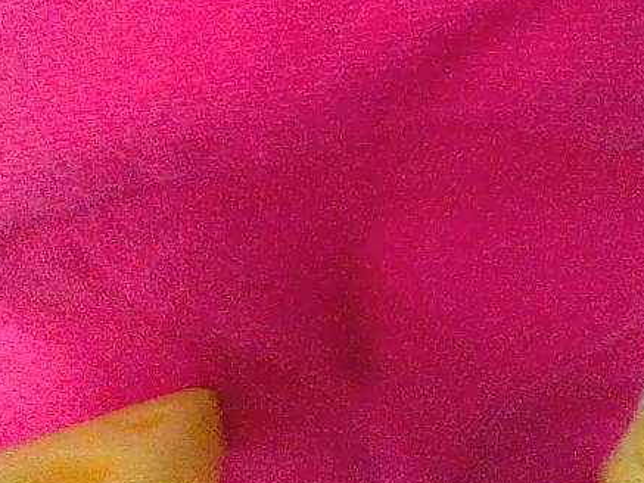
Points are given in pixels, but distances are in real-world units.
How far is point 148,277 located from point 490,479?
0.056 m

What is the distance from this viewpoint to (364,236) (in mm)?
81

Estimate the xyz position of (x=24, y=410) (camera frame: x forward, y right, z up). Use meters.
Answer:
(0.096, -0.047, -0.026)

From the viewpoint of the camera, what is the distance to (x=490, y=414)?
78 millimetres

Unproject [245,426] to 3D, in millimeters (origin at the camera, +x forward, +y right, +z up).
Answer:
(92, -12, -28)

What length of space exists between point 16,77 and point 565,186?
76mm

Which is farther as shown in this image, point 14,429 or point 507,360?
point 14,429

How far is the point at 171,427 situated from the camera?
81mm

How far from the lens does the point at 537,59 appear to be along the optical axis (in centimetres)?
6.7

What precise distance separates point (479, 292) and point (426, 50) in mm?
32

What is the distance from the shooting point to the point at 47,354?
0.092m

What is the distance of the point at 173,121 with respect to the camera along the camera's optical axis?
0.078 meters

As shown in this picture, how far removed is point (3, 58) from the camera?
8.1 centimetres

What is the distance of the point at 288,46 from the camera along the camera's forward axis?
0.235ft

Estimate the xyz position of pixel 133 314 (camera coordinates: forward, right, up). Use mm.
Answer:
(88, -28, -11)

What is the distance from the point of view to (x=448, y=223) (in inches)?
3.05

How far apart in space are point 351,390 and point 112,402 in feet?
0.123

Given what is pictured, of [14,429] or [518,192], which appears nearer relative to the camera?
[518,192]
